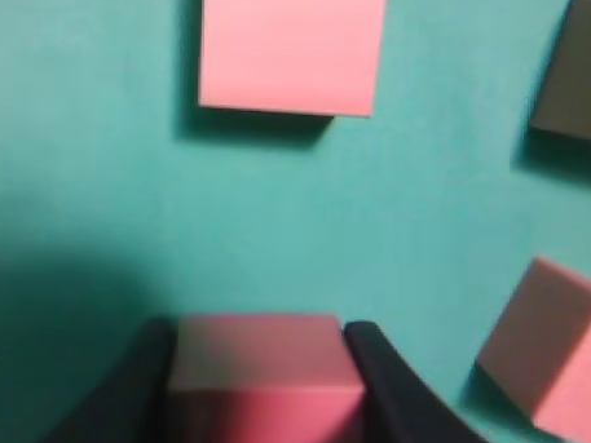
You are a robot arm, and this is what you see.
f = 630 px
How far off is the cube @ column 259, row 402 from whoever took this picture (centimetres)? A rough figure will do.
10
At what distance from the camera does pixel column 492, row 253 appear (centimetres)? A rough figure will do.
16
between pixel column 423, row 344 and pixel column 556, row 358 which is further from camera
pixel column 423, row 344
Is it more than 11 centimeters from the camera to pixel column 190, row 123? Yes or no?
yes
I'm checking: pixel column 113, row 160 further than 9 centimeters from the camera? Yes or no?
yes
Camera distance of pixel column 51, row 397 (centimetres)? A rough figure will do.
16
